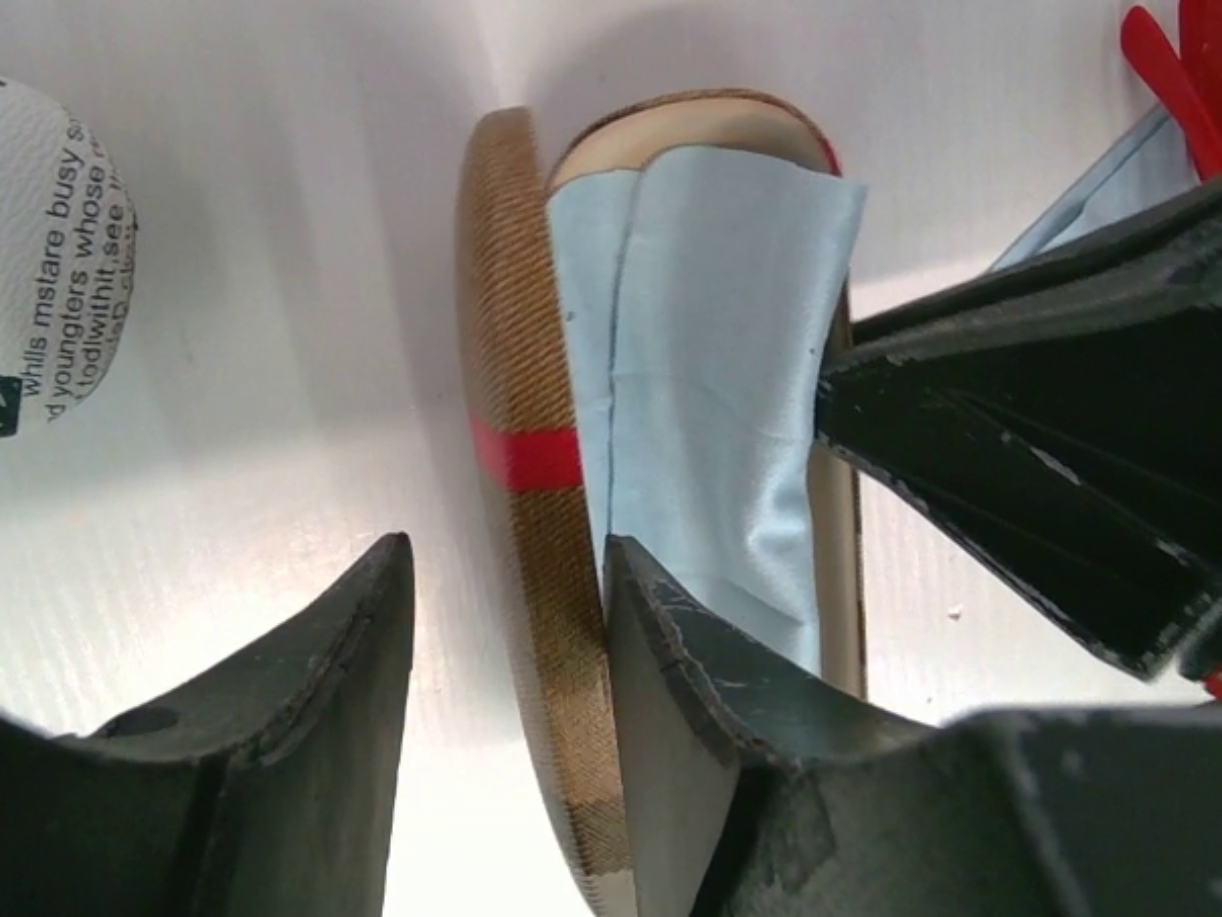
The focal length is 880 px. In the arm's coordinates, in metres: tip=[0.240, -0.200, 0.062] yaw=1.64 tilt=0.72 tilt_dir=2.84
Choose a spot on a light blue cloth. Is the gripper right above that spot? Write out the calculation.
Light blue cloth: at (705, 241)
Going straight down, the gripper lands at: (506, 554)
Error right in the picture: about 0.048 m
Error up in the picture: about 0.052 m
Picture right, in the arm's axes = (cos(yaw), sin(yaw)) = (cos(1.64), sin(1.64)) = (-0.069, 0.998)
Picture up, in the arm's axes = (-sin(yaw), cos(yaw)) = (-0.998, -0.069)
Move = error right * picture right + error up * picture up = 0.048 * (-0.069, 0.998) + 0.052 * (-0.998, -0.069) = (-0.055, 0.044) m
Goal = tip + move = (0.240, -0.200) + (-0.055, 0.044) = (0.185, -0.156) m
Distance to move = sqrt((-0.055)^2 + 0.044^2) = 0.070 m
Lined up (within 0.02 m)? 0.070 >= 0.02, so no
